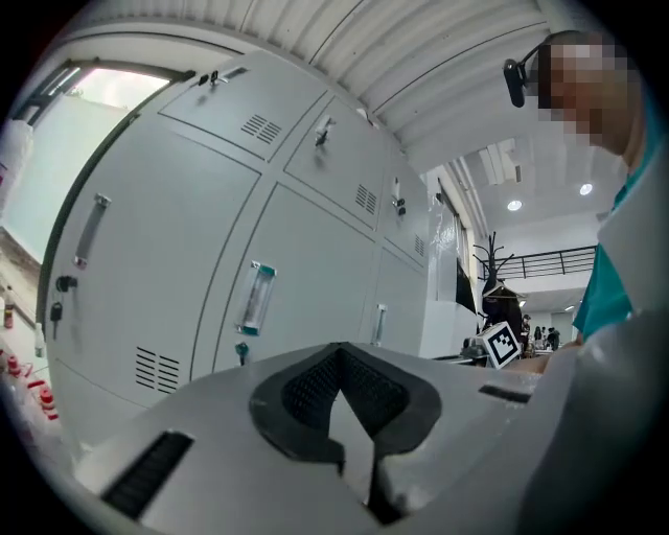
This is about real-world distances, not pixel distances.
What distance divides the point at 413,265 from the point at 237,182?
1.738ft

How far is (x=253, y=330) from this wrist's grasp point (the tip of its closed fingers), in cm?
17.7

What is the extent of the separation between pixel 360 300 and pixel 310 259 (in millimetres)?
147

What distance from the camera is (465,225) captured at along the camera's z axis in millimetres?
4421

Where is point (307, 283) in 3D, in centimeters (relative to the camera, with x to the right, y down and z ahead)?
(-5.1, 3.1, 27.9)

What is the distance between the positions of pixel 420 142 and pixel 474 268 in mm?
4852

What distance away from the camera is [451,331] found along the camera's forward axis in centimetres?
42.5

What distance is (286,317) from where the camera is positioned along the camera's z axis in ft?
0.819

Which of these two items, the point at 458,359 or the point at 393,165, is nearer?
the point at 458,359

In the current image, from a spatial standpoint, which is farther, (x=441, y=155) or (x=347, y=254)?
(x=441, y=155)

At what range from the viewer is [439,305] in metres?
0.489

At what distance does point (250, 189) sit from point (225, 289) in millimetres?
167

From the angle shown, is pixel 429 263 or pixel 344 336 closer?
pixel 344 336

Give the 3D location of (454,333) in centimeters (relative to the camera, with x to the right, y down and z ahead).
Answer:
(39.0, 22.4, 42.7)

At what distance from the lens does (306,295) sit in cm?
27.5

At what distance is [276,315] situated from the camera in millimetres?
240

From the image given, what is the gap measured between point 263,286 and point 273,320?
0.056 meters

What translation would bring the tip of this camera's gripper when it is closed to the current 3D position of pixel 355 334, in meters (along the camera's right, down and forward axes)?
(0.035, 0.099, 0.220)

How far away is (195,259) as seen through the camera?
0.179 meters

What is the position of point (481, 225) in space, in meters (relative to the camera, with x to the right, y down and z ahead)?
(5.066, -1.436, 4.268)

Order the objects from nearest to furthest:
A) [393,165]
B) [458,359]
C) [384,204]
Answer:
[458,359], [384,204], [393,165]

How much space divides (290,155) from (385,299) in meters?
0.405

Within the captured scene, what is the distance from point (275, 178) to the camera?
0.258m

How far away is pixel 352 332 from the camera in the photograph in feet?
1.069

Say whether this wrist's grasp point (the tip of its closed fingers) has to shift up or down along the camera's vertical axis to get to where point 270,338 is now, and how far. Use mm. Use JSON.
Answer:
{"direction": "down", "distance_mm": 62}

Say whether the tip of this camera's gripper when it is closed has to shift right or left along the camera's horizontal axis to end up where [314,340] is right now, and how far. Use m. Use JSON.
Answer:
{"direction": "left", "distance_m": 0.049}

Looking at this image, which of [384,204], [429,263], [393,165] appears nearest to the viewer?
[384,204]
